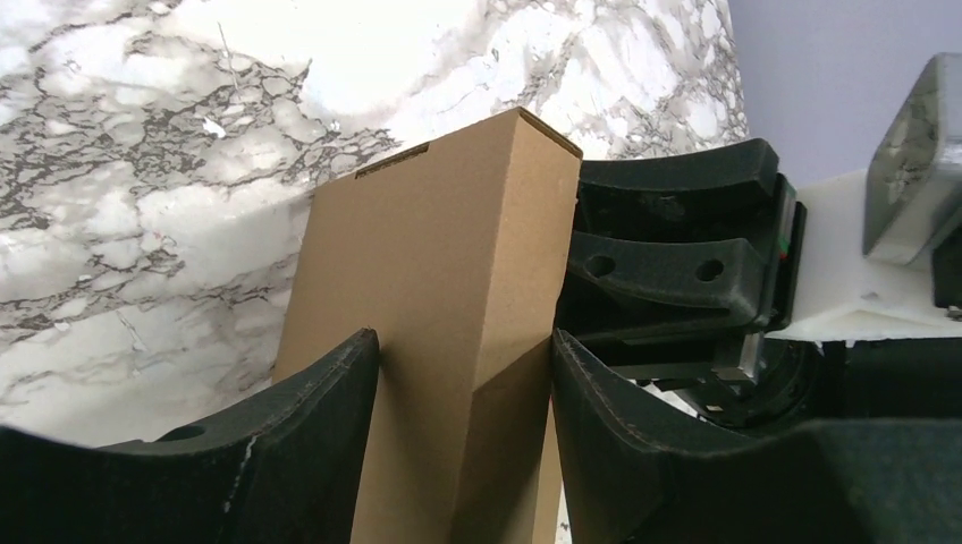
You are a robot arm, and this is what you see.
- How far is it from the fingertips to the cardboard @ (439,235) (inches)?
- 1.3 inches.
